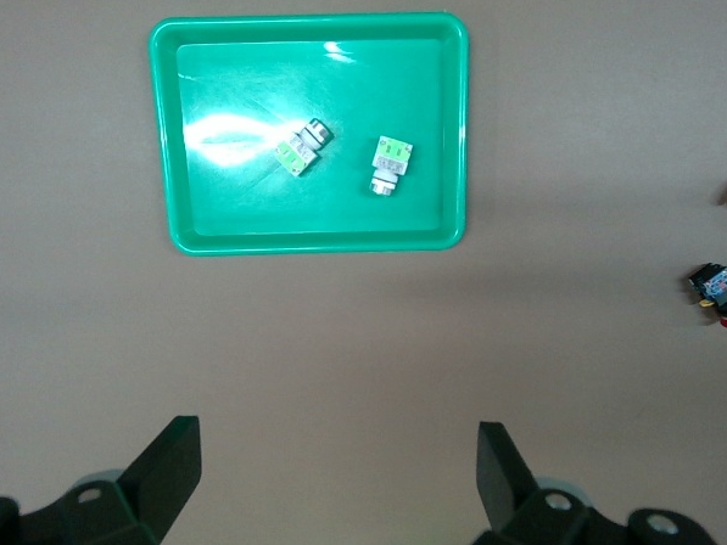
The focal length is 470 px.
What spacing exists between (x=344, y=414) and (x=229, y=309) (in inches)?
7.88

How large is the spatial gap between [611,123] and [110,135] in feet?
1.888

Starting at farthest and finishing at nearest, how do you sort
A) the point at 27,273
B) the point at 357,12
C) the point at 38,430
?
the point at 38,430 > the point at 27,273 > the point at 357,12

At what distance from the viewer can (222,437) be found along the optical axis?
623 millimetres

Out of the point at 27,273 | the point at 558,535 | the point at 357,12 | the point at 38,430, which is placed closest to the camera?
the point at 558,535

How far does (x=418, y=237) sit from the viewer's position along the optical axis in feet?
1.803

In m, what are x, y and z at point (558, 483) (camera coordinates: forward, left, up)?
(0.645, -0.269, -0.292)

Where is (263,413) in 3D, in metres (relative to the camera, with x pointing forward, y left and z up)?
(0.616, 0.130, -0.183)

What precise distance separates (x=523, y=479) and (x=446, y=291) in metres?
0.470

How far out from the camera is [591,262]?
0.576 metres

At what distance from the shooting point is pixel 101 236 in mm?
561

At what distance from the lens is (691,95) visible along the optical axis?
53.2cm

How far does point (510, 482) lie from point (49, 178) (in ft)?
1.995

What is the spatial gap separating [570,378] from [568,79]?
37.0 cm

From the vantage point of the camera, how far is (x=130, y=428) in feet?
2.029

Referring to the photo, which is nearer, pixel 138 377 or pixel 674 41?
pixel 674 41

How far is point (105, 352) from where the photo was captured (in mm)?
594

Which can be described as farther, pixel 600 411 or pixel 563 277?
pixel 600 411

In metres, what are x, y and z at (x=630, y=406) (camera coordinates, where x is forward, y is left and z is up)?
(0.622, -0.356, -0.180)

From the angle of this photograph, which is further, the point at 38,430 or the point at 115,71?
the point at 38,430

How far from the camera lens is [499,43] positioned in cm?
51.7

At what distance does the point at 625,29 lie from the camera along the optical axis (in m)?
0.515

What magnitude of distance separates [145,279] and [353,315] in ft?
0.842
